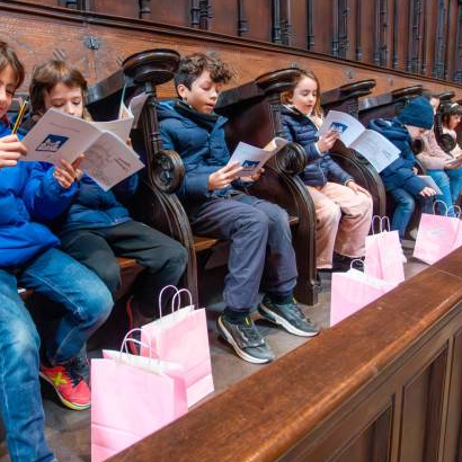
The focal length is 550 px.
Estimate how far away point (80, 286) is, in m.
1.412
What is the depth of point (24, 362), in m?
1.219
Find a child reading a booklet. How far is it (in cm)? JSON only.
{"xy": [230, 212], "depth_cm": 183.7}
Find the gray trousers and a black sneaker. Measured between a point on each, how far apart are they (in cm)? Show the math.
Gray trousers: at (249, 246), depth ≈ 178.3 cm
Black sneaker: at (246, 340), depth ≈ 174.5 cm
Difference in the image plane ≈ 30.2 cm
Depth difference = 178.3 − 174.5 = 3.8 cm
Distance = √(difference in the image plane² + depth difference²) = √(30.2² + 3.8²) = 30.4 cm
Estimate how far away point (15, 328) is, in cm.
124.0
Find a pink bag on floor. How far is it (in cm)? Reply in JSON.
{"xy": [132, 400], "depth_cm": 119.7}
